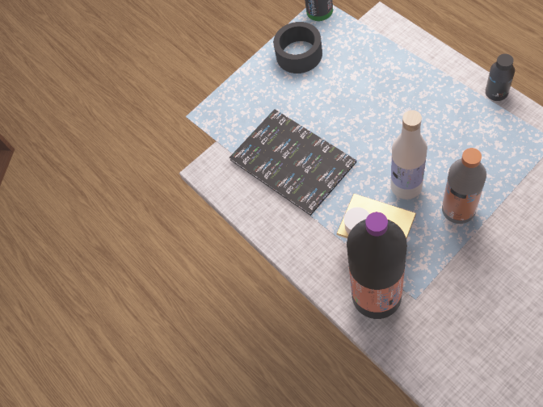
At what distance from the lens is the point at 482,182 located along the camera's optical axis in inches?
43.39

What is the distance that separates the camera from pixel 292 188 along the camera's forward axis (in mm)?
1292

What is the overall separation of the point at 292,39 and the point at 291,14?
133.3 centimetres

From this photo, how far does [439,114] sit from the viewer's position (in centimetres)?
133.3

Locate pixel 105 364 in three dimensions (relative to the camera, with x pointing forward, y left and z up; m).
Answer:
(2.164, 0.543, -0.527)

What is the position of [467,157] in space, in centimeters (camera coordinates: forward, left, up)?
(106.5, -31.4, 7.5)

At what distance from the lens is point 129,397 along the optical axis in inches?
82.81

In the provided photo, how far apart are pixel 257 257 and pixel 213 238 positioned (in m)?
0.174

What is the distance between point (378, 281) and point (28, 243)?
1.762 metres

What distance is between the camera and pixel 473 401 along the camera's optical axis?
1083 millimetres

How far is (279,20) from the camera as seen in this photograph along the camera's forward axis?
8.917ft

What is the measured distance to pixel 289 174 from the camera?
1308 mm

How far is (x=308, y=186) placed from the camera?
1.290m

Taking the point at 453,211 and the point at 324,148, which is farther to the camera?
the point at 324,148

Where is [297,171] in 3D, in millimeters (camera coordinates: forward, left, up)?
(1308, -52, 63)

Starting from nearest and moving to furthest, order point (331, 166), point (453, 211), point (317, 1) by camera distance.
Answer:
point (453, 211)
point (331, 166)
point (317, 1)

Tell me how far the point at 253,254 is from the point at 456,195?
1208 millimetres

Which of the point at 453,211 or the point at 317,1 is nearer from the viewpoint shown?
the point at 453,211

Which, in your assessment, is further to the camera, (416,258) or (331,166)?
(331,166)

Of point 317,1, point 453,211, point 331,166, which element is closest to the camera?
point 453,211

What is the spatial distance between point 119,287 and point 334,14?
125.7 centimetres

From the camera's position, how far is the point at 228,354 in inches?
83.54

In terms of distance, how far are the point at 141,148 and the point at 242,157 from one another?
1271 mm
